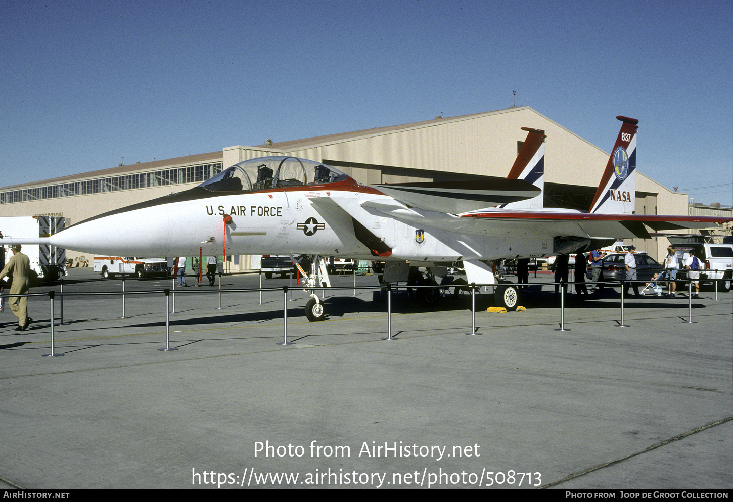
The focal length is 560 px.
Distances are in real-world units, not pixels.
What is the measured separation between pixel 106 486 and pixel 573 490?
9.47ft

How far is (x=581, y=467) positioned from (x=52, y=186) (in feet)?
200

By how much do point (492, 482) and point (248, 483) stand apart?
157cm

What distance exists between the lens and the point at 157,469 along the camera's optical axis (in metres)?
3.71

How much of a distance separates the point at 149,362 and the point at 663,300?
17293 millimetres

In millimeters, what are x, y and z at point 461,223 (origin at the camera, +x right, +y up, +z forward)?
(2308, 661, 13562)

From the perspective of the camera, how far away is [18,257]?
11484mm

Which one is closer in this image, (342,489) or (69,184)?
(342,489)

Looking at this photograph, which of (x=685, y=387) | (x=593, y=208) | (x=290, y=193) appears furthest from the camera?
(x=593, y=208)

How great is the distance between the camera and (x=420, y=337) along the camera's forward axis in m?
9.89

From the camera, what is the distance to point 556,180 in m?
42.6

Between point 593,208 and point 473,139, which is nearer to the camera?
point 593,208

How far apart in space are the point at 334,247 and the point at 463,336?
12.0 ft

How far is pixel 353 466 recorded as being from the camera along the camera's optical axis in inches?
151

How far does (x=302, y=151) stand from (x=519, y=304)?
17.9m

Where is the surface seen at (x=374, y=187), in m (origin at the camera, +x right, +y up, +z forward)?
(0.18, 1.45, 12.71)

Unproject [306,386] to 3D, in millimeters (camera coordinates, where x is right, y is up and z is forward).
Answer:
(-661, -1483, 6129)

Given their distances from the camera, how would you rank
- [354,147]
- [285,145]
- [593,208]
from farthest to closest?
[285,145], [354,147], [593,208]

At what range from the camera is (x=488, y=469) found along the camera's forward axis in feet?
12.5

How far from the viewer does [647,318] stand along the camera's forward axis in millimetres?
13281

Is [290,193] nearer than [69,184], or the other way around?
[290,193]

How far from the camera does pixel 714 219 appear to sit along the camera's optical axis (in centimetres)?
1452

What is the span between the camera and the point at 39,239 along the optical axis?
334 inches
